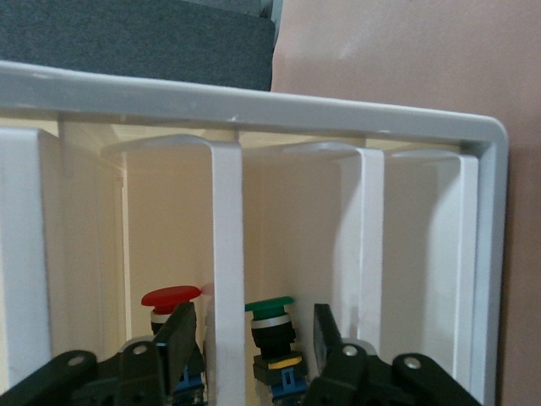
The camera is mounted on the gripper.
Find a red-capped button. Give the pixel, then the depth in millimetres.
(x=172, y=298), 199 mm
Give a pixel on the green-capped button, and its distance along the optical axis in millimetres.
(x=270, y=315), 231 mm
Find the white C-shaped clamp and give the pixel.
Not in view
